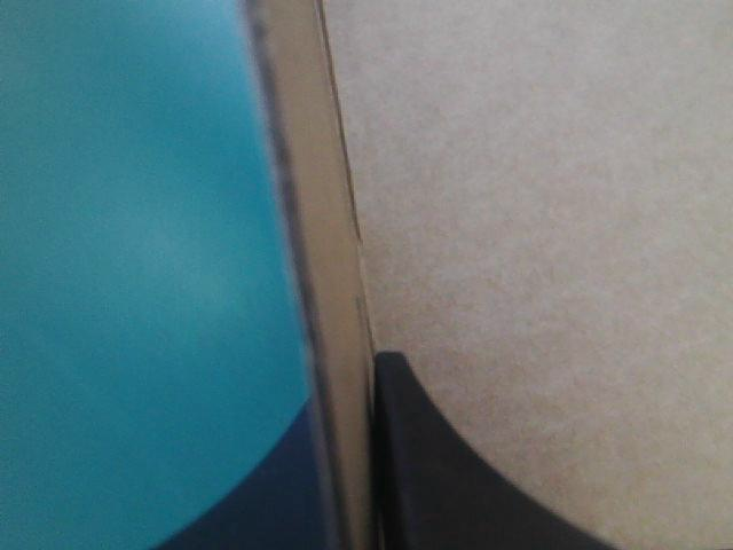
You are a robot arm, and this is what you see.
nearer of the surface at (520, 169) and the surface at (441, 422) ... the surface at (441, 422)
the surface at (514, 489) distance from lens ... 7cm
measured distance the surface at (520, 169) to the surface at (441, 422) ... 16cm
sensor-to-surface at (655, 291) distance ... 21cm
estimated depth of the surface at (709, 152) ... 20cm
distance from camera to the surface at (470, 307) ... 23cm
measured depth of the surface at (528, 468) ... 22cm
